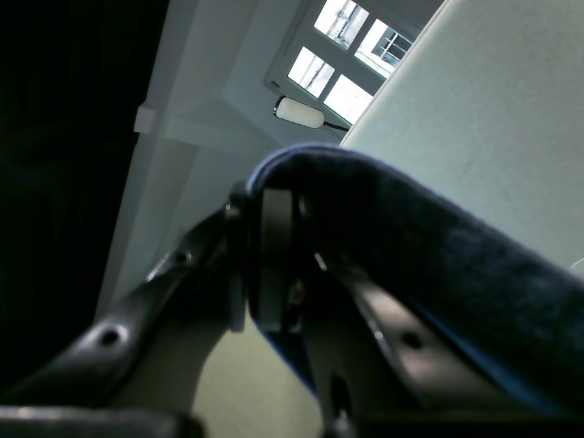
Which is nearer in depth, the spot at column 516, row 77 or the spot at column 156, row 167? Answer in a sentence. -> Of the spot at column 516, row 77 and the spot at column 156, row 167, the camera is closer to the spot at column 516, row 77.
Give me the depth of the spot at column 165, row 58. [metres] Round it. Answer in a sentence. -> The estimated depth of the spot at column 165, row 58 from the camera is 2.2 m.
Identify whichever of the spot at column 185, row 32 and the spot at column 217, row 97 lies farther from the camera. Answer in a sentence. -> Comparing how far the spot at column 185, row 32 and the spot at column 217, row 97 are from the camera, the farther is the spot at column 217, row 97.
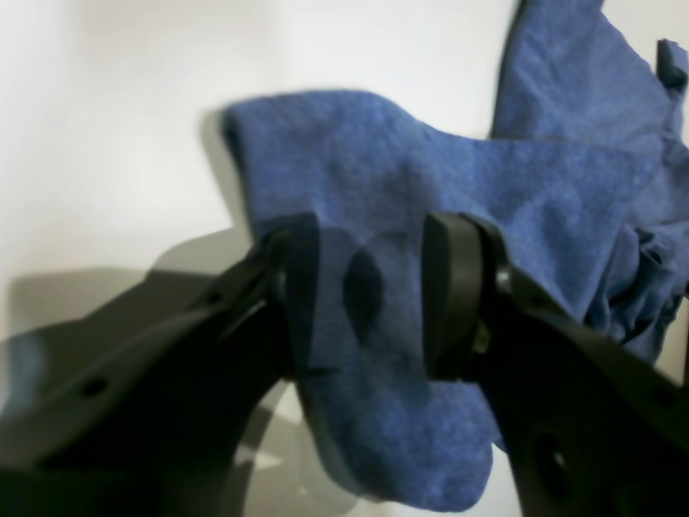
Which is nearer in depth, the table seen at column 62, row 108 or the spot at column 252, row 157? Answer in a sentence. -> Of the table seen at column 62, row 108 and the spot at column 252, row 157, the camera is closer to the table seen at column 62, row 108.
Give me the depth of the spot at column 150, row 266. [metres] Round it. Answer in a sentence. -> The estimated depth of the spot at column 150, row 266 from the camera is 0.1 m.
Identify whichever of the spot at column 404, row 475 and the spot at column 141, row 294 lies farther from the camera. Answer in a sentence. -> Comparing how far the spot at column 404, row 475 and the spot at column 141, row 294 are from the camera, the farther is the spot at column 404, row 475.
